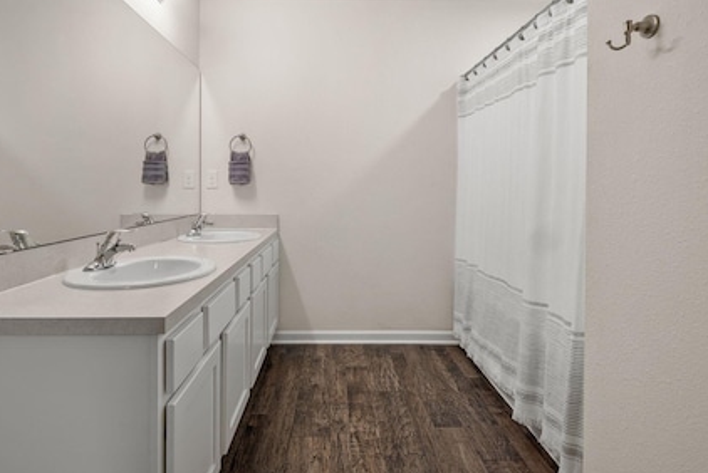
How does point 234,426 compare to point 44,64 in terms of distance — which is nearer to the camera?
point 44,64

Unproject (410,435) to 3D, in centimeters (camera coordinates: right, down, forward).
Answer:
(23, 81, 192)

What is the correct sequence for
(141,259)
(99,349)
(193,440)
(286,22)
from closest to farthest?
(99,349) < (193,440) < (141,259) < (286,22)

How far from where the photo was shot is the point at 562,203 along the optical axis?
173 centimetres

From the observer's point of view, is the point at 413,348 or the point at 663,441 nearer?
the point at 663,441

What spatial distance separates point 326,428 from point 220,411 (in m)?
0.59

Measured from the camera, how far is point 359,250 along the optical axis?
299cm

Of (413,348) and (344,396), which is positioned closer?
(344,396)

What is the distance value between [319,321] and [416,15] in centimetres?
216

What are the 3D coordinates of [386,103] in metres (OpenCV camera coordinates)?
(0.21, -0.90, 2.89)

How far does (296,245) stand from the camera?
296cm

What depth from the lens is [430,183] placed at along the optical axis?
2986 mm

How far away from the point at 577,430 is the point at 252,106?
2.44 metres

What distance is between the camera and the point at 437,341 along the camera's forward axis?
3.06m

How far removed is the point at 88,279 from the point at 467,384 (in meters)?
1.90

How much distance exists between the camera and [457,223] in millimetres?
2977

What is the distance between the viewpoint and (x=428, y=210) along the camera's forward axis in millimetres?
3002

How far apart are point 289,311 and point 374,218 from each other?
33.2 inches

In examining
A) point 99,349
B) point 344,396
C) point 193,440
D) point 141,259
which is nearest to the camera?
point 99,349

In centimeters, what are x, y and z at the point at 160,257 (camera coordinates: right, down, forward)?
(-74, 7, 165)

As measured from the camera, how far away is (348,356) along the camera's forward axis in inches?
110

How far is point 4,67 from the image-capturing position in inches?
45.3

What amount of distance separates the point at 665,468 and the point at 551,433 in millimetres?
751
